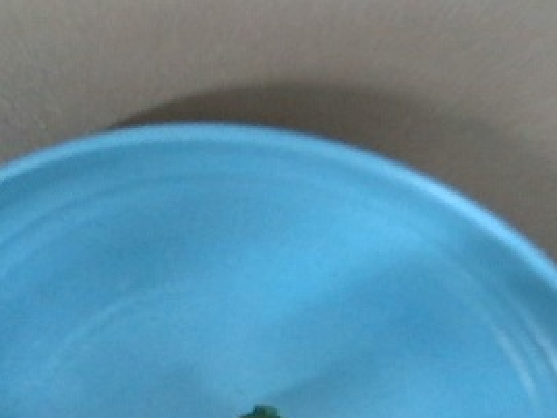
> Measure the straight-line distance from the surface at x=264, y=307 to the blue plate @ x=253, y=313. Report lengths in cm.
0.3
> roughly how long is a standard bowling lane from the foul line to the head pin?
about 18 metres (60 feet)
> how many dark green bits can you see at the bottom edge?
there's just one.
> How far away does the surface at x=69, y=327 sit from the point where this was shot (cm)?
19.5
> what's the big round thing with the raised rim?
a blue plate
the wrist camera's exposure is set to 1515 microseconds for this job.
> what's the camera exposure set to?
1515 microseconds
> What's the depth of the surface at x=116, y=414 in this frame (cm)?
20.0
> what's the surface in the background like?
it's a plain, brownish-grey surface with a shadow on it.
